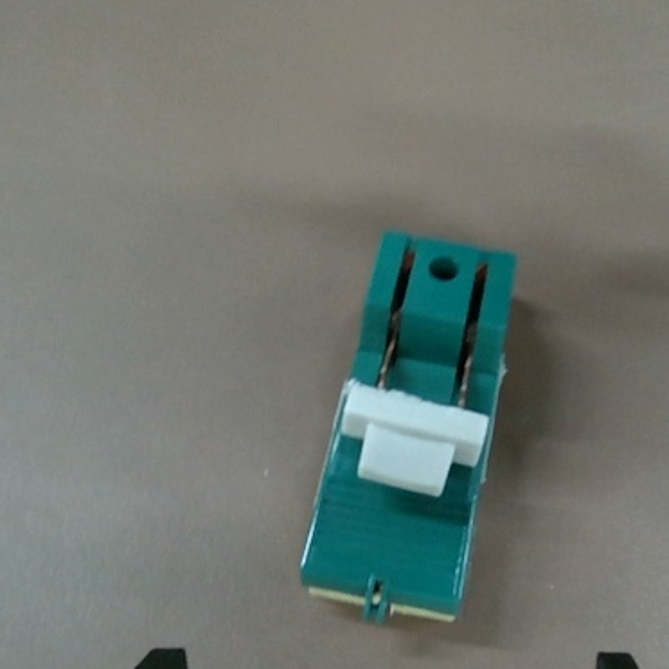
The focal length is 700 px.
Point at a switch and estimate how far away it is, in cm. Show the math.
Pixel: (410, 439)
Opposite edges: (375, 620), (446, 242)
Size in pixels = √((446 - 375)² + (620 - 242)²) = 385 px
True size ≈ 10.8 cm
Depth = focal length × true size / size in pixels = 700 × 10.8 / 385 = 19.6 cm
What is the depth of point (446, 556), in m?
0.18
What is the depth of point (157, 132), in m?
0.28
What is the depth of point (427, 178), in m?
0.28
